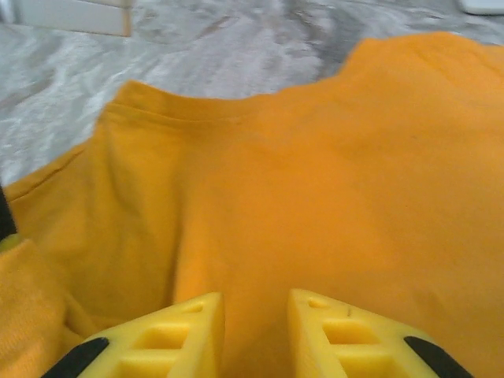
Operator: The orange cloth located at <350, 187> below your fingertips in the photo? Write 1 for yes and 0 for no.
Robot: 0.
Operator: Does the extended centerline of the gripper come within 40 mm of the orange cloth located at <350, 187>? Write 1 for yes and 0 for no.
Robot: 0
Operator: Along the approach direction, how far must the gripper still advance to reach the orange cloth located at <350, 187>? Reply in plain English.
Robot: The remaining forward travel before the fingers are even with the orange cloth located at <350, 187> is 88 mm.
